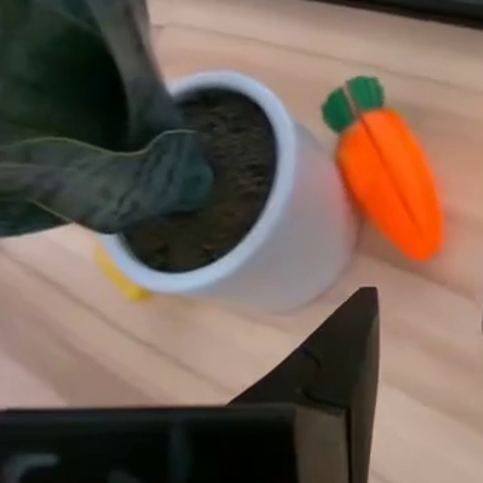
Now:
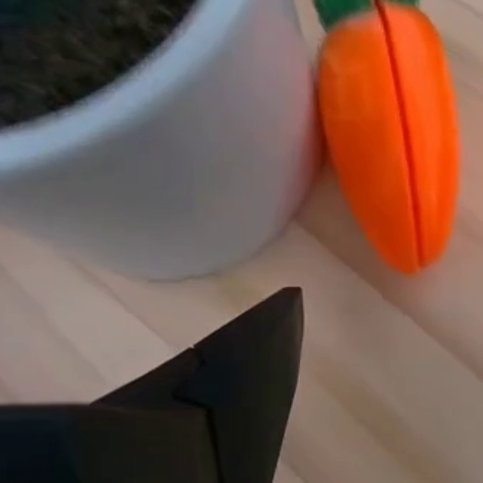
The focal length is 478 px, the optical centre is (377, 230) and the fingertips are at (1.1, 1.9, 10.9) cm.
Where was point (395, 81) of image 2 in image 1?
[381, 158]
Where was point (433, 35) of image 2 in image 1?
[397, 120]
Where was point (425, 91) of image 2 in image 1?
[399, 157]
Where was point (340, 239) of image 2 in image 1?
[386, 251]
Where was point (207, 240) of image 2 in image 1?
[312, 277]
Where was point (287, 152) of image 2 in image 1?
[339, 217]
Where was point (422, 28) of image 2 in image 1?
[389, 119]
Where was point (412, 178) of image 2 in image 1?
[408, 210]
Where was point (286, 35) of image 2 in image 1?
[318, 162]
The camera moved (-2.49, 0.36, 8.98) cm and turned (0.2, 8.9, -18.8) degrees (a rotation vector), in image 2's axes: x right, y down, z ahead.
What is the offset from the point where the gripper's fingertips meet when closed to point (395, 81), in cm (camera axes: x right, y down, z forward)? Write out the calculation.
Match in image 1: (381, 158)
Lens distortion: small
Corrected for the turn = (381, 158) rotated by (-0.2, -8.9, 18.8) degrees = (331, 152)
Disparity in y = 152 − 81 = 71 px
Pixels from centre = 152 − 230 = -78 px
Depth = (focal length × move down − pixels from centre × move ahead) ÷ disparity = (478 × 0.36 − (-78) × 8.98) ÷ 71 = (172.08 − (-700.44)) ÷ 71 = 872.52 ÷ 71 = 12.3 cm
Right of the camera = (x − centre x) × depth ÷ focal length = (395 − 377) × 12.3 ÷ 478 = 0.5 cm
Down from the camera = (y − centre y) × depth ÷ focal length = (81 − 230) × 12.3 ÷ 478 = -3.8 cm
From the fingertips = (right, down, depth) − fingertips = (0.5, -3.8, 12.3) − (1.1, 1.9, 10.9) = (-0.6, -5.7, 1.4) cm
Between the fingers? no
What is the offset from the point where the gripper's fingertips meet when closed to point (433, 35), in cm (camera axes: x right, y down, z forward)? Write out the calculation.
Match in image 1: (397, 120)
Lens distortion: small
Corrected for the turn = (397, 120) rotated by (-0.2, -8.9, 18.8) degrees = (358, 122)
Disparity in y = 122 − 35 = 87 px
Pixels from centre = 122 − 230 = -108 px
Depth = (focal length × move down − pixels from centre × move ahead) ÷ disparity = (478 × 0.36 − (-108) × 8.98) ÷ 87 = (172.08 − (-969.84)) ÷ 87 = 1141.92 ÷ 87 = 13.1 cm
Right of the camera = (x − centre x) × depth ÷ focal length = (433 − 377) × 13.1 ÷ 478 = 1.5 cm
Down from the camera = (y − centre y) × depth ÷ focal length = (35 − 230) × 13.1 ÷ 478 = -5.3 cm
From the fingertips = (right, down, depth) − fingertips = (1.5, -5.3, 13.1) − (1.1, 1.9, 10.9) = (0.4, -7.2, 2.2) cm
Between the fingers? no
